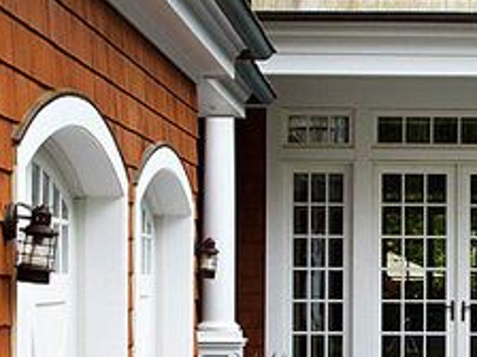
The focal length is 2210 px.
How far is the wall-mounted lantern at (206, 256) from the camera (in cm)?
1475.8
